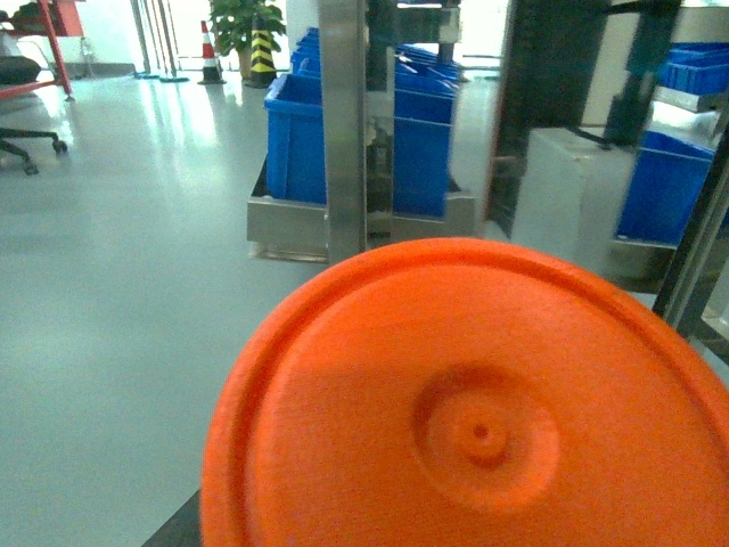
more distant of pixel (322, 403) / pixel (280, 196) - pixel (280, 196)
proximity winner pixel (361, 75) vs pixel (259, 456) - pixel (259, 456)
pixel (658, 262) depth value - 88.7cm
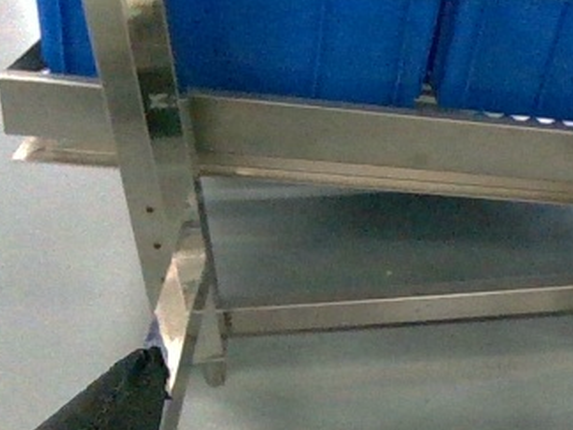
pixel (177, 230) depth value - 80.0cm
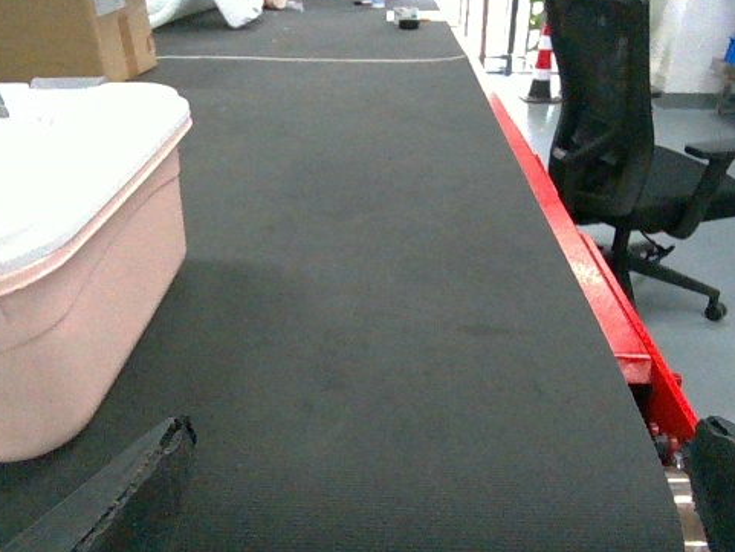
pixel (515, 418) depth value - 41.4cm
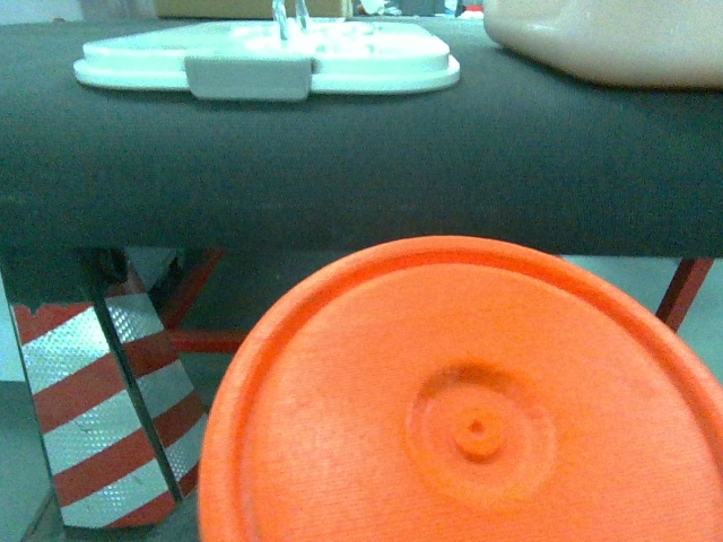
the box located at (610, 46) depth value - 23.1cm
